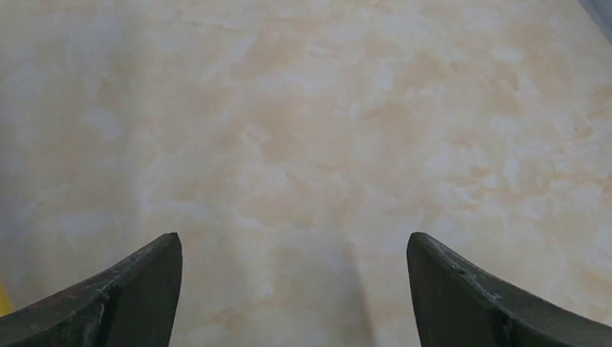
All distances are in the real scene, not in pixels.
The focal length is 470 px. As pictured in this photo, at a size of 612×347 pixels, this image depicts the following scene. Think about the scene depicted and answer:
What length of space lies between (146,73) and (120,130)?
3.9cm

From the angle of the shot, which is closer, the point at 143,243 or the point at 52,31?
the point at 143,243

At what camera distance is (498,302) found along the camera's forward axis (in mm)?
88

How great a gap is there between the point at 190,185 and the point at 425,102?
5.16 inches

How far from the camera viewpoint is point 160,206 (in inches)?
8.58

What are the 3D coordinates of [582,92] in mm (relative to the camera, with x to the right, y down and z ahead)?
(155, -45, 257)

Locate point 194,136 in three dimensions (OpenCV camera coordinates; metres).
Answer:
(-0.057, -0.019, 0.237)

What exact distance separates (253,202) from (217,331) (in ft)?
0.198

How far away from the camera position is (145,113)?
0.801ft

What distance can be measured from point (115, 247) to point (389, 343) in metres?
0.126

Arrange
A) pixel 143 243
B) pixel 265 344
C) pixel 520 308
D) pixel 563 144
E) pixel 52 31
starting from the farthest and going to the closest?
pixel 52 31
pixel 563 144
pixel 143 243
pixel 265 344
pixel 520 308

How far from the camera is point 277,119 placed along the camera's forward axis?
0.798 ft

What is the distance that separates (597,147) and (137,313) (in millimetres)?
237

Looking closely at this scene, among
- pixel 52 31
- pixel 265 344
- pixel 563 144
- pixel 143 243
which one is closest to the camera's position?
pixel 265 344

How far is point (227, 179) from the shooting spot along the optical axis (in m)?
0.225

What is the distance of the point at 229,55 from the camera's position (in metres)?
0.266

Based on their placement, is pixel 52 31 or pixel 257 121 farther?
pixel 52 31

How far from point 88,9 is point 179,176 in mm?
137

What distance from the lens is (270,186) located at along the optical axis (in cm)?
22.4

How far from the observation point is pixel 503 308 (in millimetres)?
85

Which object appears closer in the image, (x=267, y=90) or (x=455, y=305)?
(x=455, y=305)

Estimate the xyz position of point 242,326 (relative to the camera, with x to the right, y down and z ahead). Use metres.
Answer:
(-0.026, 0.063, 0.191)

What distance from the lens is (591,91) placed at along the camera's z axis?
0.846 feet
